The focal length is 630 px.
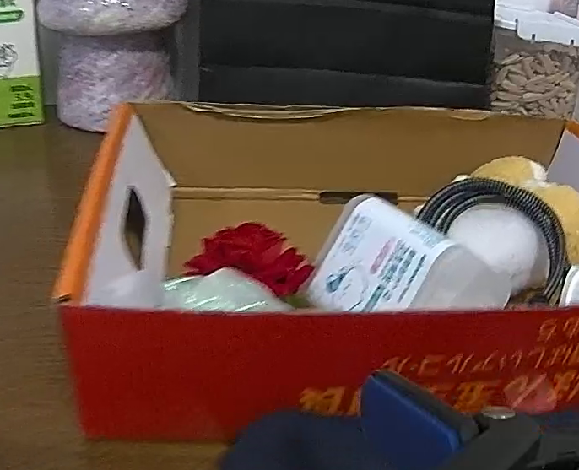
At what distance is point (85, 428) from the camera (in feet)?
0.789

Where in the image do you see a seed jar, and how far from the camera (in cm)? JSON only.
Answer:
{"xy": [534, 64], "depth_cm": 54.4}

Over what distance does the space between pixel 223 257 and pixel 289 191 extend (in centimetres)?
16.0

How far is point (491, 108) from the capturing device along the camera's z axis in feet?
1.862

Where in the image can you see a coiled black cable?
[505,199]

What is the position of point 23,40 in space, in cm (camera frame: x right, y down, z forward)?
(-23.7, -17.9, 51.8)

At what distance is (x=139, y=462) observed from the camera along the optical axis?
0.239m

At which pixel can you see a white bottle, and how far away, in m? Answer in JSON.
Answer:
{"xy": [386, 261], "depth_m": 0.279}

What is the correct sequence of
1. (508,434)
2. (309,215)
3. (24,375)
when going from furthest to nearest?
1. (309,215)
2. (24,375)
3. (508,434)

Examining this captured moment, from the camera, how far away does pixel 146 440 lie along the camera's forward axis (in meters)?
0.248

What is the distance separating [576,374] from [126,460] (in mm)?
196

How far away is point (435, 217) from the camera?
332 millimetres

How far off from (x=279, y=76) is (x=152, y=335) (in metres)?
0.363

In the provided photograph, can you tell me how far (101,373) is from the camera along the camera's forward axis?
0.223 m

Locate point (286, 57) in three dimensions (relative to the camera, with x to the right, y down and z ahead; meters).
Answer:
(0.000, -0.151, 0.526)

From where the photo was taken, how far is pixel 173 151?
42.3 centimetres

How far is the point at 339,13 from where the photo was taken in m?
0.512

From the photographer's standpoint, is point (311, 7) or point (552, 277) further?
point (311, 7)

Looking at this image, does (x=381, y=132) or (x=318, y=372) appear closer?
(x=318, y=372)

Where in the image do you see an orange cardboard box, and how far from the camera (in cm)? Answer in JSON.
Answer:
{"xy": [336, 352], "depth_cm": 22.7}

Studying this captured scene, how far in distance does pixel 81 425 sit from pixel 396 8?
16.66 inches
